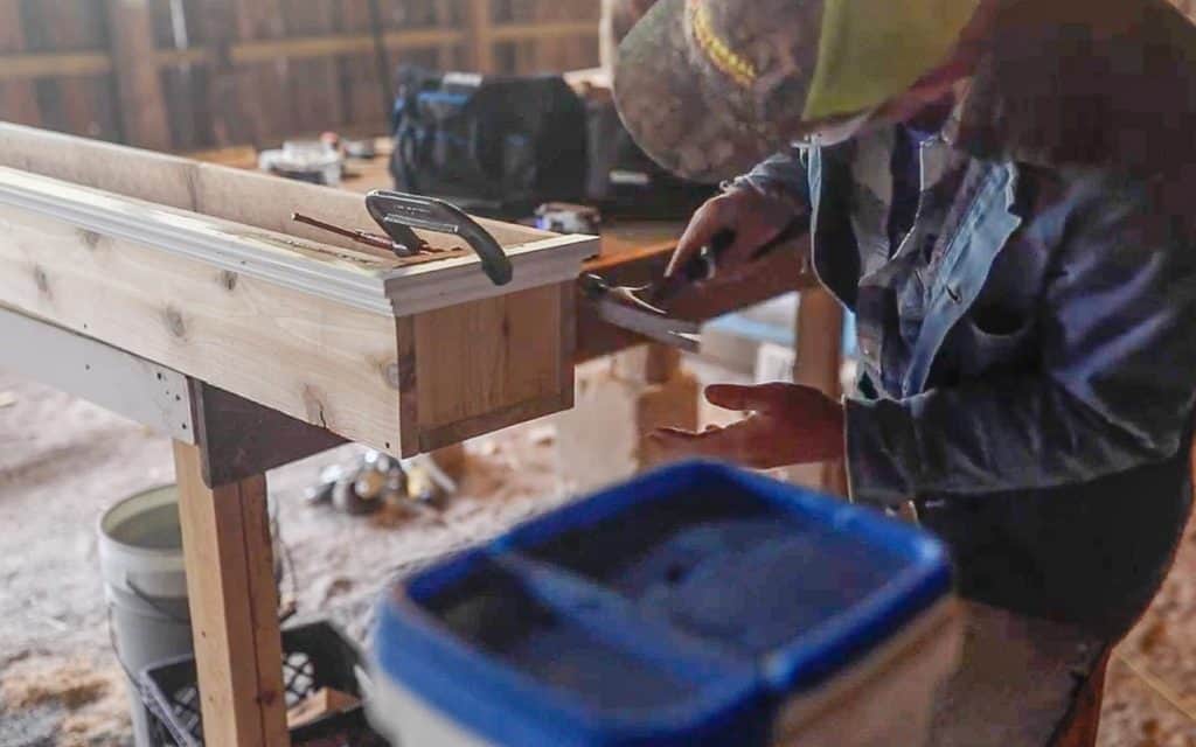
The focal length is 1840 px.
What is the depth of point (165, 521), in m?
3.61
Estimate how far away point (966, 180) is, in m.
2.51
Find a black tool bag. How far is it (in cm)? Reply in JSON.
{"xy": [489, 140], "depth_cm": 343.1}
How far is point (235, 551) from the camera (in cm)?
281.6
